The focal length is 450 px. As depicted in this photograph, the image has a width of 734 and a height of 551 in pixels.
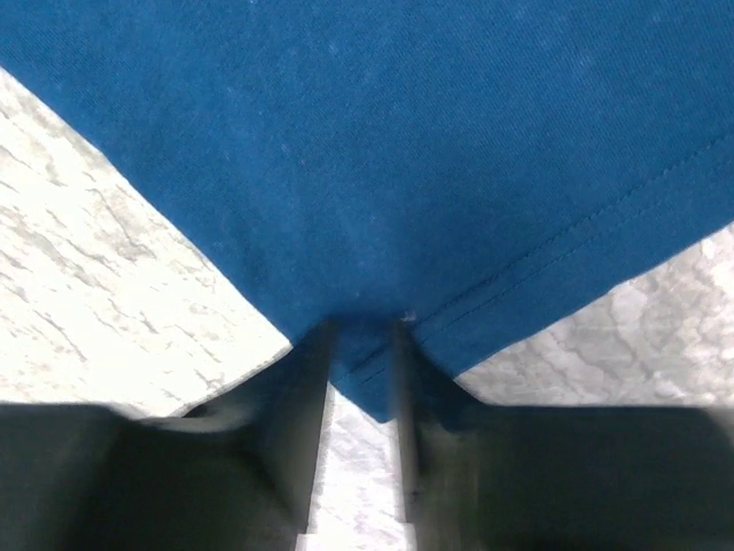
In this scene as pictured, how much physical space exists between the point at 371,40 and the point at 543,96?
0.142ft

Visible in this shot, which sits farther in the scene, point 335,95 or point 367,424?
point 367,424

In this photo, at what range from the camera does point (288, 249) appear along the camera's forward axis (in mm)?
138

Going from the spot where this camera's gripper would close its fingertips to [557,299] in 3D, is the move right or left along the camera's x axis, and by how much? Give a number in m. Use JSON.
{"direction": "right", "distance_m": 0.062}

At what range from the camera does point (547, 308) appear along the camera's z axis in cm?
14.3

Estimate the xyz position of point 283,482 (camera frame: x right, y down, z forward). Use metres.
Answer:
(-0.015, 0.035, 0.075)

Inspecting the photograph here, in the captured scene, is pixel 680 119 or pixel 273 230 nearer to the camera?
pixel 680 119

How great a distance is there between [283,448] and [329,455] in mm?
132

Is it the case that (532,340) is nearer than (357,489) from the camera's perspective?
Yes

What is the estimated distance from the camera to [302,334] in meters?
0.158

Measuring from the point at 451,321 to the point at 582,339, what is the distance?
45 mm

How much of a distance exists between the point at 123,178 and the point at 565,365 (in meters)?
0.157

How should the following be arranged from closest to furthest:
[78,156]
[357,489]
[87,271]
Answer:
[78,156]
[87,271]
[357,489]

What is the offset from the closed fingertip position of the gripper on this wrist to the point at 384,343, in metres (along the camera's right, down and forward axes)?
(0.008, 0.006, 0.007)

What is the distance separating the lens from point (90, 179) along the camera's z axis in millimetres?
134

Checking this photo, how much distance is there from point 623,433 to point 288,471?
0.062 metres

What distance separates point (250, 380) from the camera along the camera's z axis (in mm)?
93

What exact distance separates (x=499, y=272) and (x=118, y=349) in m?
0.143

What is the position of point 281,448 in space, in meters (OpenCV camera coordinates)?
(-0.015, 0.029, 0.073)

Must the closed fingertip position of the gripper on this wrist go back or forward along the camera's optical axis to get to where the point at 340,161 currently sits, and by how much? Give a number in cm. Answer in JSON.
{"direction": "back", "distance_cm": 2.9}

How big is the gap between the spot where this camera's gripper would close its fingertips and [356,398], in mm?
38

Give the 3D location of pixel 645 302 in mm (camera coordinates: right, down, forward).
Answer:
(85, 9, 142)

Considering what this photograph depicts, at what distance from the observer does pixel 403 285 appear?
142 millimetres

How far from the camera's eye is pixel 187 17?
0.105 m

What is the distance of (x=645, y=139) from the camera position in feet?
0.369

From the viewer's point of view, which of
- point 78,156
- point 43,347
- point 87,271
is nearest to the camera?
point 78,156

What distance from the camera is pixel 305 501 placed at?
9.6 centimetres
